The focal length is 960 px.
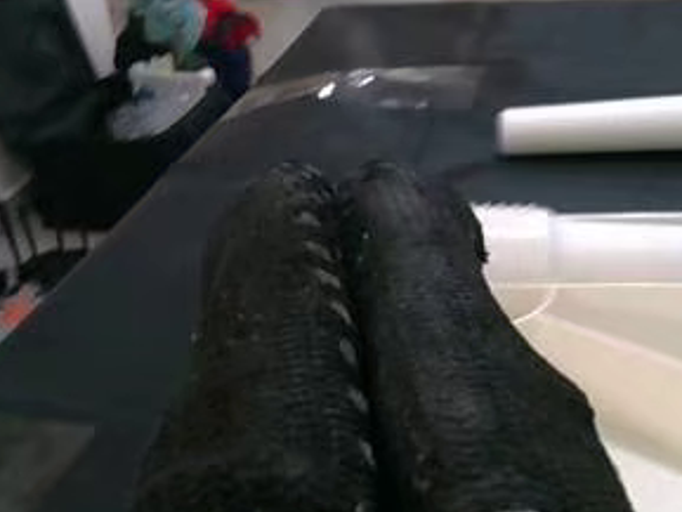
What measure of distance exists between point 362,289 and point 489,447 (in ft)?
0.066

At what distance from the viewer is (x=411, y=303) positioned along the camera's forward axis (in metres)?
0.075

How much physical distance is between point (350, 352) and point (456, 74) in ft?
1.931

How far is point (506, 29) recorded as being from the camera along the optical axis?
2.368 ft

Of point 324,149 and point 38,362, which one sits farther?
point 324,149

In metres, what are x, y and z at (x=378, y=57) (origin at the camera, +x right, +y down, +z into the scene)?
(0.027, -0.143, 0.684)

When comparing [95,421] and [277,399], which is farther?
[95,421]

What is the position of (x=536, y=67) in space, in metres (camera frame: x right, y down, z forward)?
(0.130, -0.126, 0.642)

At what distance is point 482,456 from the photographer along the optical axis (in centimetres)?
6.5

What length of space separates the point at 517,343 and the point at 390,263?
13 millimetres

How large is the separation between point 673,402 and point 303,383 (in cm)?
24.7

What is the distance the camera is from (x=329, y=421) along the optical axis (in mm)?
65

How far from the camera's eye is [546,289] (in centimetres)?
32.7

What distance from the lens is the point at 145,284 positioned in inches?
17.13

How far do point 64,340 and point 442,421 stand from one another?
35.9 cm

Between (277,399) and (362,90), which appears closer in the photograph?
(277,399)

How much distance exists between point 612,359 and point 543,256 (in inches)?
1.80

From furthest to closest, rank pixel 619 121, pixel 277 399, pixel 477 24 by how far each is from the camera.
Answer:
pixel 477 24 → pixel 619 121 → pixel 277 399

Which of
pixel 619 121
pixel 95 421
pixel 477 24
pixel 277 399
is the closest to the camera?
pixel 277 399

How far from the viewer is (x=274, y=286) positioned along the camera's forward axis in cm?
7.6

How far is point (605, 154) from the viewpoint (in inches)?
19.77

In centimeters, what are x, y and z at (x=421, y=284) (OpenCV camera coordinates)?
(0.6, 0.2, 7.7)

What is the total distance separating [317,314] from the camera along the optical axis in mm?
73
